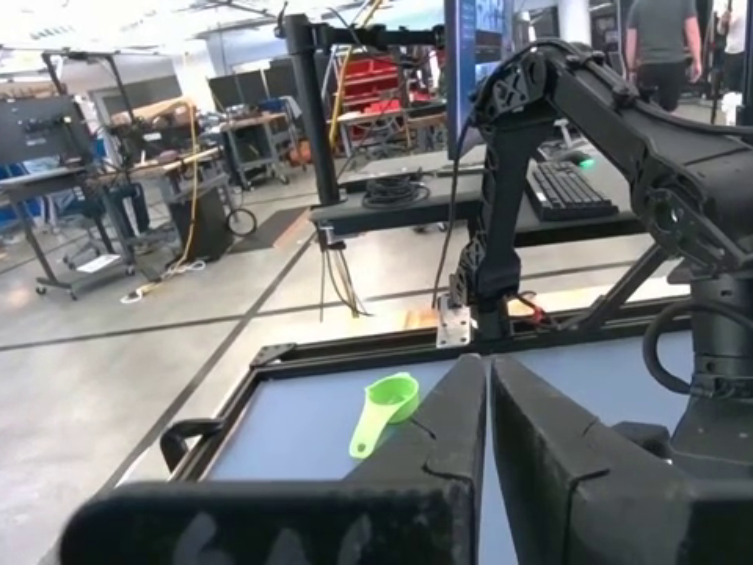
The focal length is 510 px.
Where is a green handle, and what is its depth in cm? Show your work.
Position in the image: (375, 416)
Edges: (352, 455), (382, 405)
Span in pixels = sqrt((382 - 352)^2 + (455 - 405)^2) = 58 px
True span ≈ 7.0 cm
Depth = focal length * true span / span in pixels = 510 * 7.0 / 58 = 61.6 cm
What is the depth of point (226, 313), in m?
3.325
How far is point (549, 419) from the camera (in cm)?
7.3
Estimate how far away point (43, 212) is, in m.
4.579
